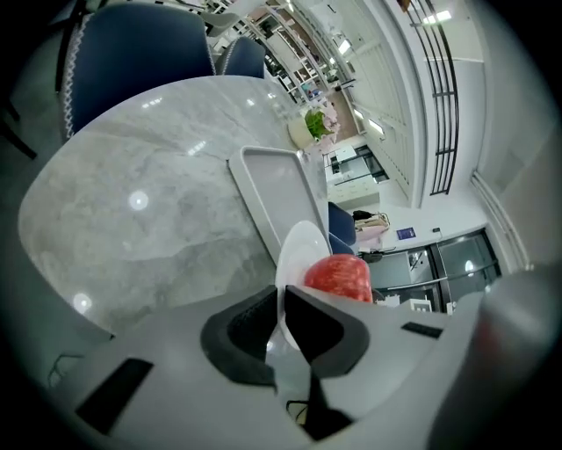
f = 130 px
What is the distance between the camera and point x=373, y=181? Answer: 363.1 cm
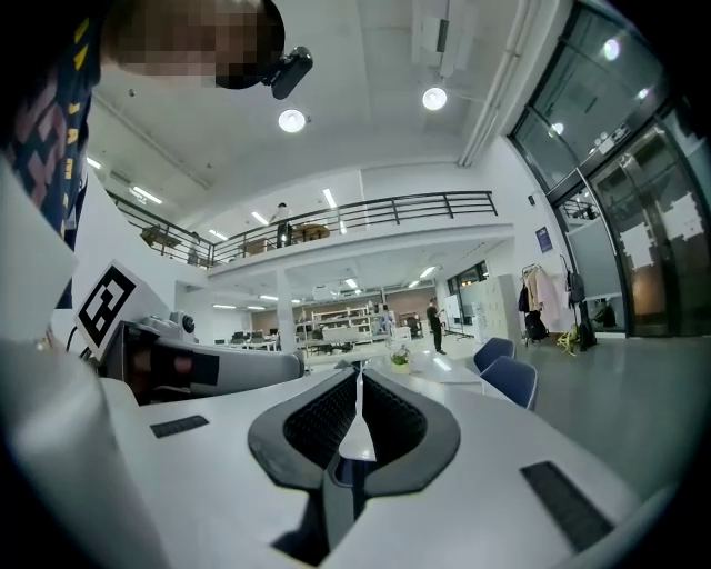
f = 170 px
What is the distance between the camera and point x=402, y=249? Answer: 338.6 cm
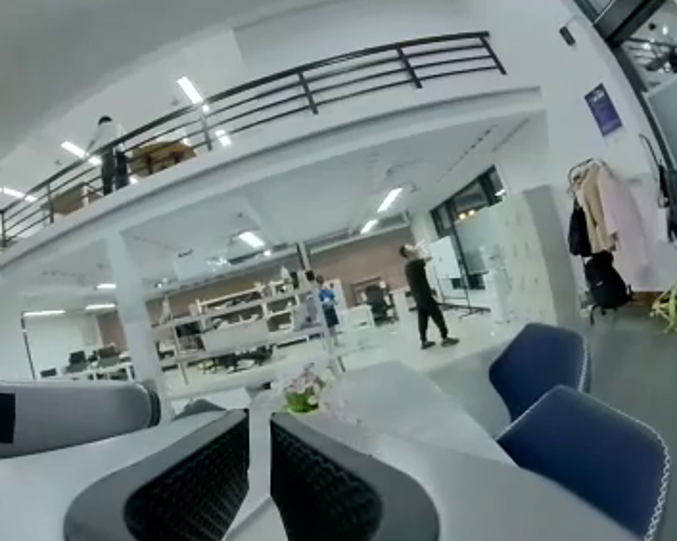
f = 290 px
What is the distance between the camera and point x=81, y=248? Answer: 272.0 cm
